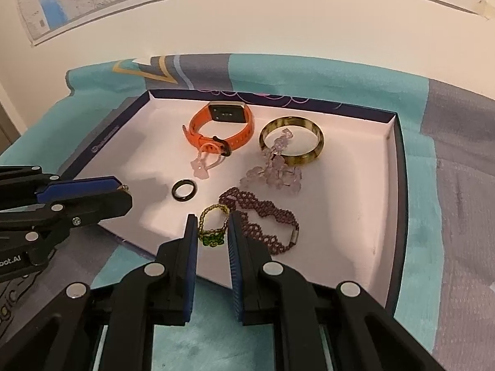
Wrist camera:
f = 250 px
Along the camera's viewing axis, the orange watch is 26.9 cm out.
For the orange watch, the width is 6.8 cm.
